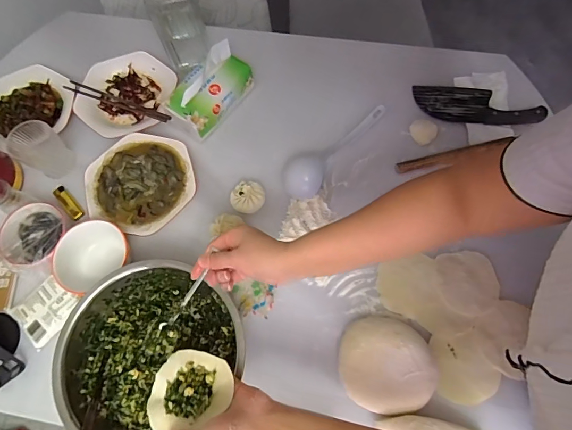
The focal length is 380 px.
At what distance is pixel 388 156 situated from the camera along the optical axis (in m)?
0.734

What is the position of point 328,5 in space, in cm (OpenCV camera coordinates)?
(16.4, -81.1, 146.0)

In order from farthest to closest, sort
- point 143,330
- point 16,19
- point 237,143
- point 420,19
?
point 420,19 → point 16,19 → point 237,143 → point 143,330

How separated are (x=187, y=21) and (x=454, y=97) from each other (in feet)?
1.936

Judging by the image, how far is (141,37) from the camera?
0.931 metres

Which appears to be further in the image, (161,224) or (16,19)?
(16,19)

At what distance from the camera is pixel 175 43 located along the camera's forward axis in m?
0.798

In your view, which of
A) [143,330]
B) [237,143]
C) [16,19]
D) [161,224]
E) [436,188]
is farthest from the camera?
[16,19]

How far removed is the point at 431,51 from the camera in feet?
2.768

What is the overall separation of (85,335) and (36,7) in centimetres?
128.7

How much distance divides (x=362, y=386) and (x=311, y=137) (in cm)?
48.8

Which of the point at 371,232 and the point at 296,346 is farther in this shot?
the point at 296,346

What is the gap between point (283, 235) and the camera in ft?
2.280

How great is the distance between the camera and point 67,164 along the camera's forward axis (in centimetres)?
77.7

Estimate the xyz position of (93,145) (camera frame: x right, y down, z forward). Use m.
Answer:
(-0.395, -0.142, 0.773)

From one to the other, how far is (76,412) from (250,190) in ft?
1.422

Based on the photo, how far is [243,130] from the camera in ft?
2.630

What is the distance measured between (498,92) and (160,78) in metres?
0.720

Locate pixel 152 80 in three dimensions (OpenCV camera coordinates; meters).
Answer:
(-0.295, -0.297, 0.833)

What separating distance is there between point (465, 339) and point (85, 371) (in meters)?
0.601

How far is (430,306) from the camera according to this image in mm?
638

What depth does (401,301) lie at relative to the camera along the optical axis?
64.0 centimetres

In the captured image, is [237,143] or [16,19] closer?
[237,143]
